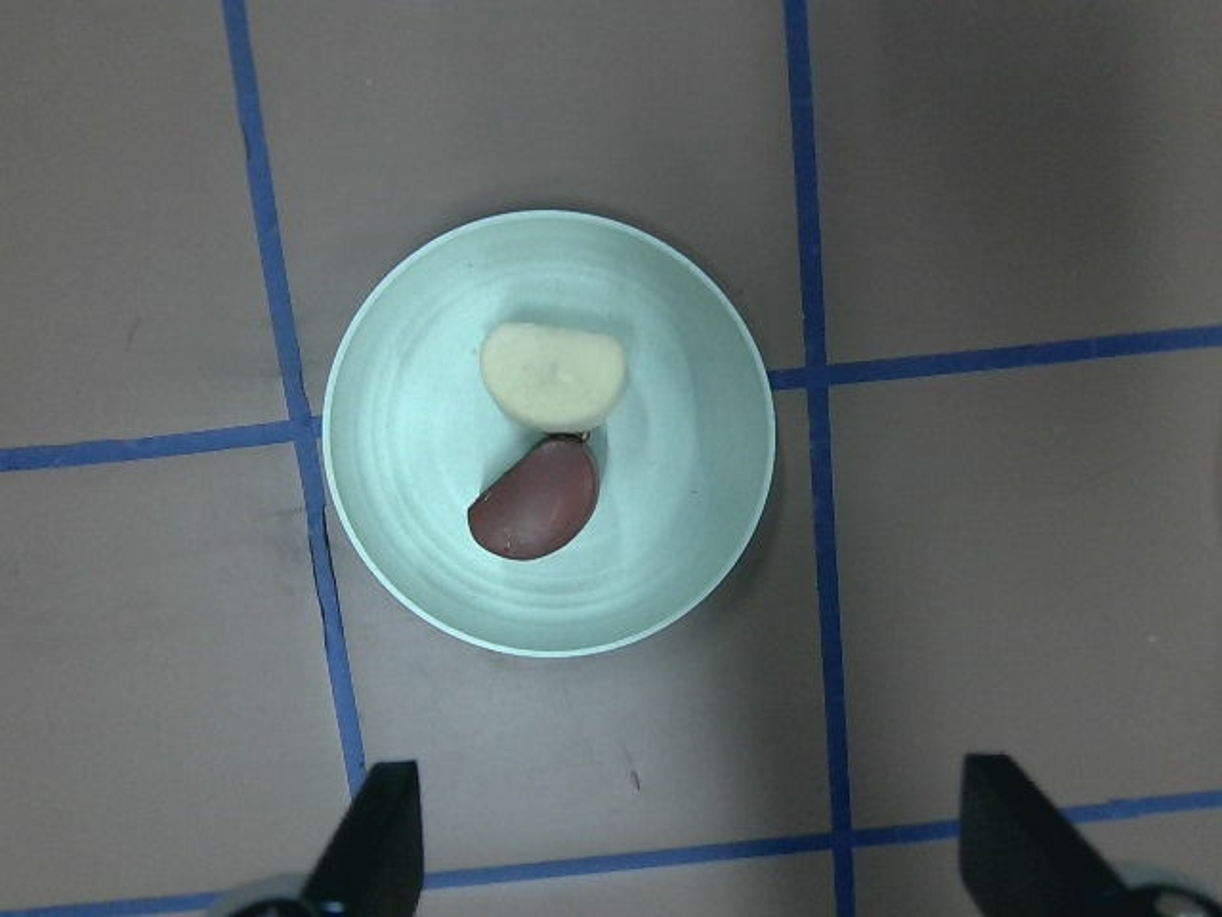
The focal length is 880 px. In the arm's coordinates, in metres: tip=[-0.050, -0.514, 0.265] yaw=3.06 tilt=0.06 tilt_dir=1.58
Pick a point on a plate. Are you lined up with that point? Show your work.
Plate: at (417, 438)
Spot straight below the gripper: (639, 491)
Error right in the image ~ -0.104 m
Error up in the image ~ 0.027 m
Image right, in the arm's axes = (cos(yaw), sin(yaw)) = (cos(3.06), sin(3.06)) = (-0.997, 0.082)
Image up, in the arm's axes = (-sin(yaw), cos(yaw)) = (-0.082, -0.997)
Move = error right * image right + error up * image up = -0.104 * (-0.997, 0.082) + 0.027 * (-0.082, -0.997) = (0.101, -0.035) m
Goal = tip + move = (-0.050, -0.514) + (0.101, -0.035) = (0.051, -0.549) m
Distance to move = sqrt(0.101**2 + (-0.035)**2) = 0.107 m
Lined up (within 0.02 m)? 0.107 >= 0.02, so no
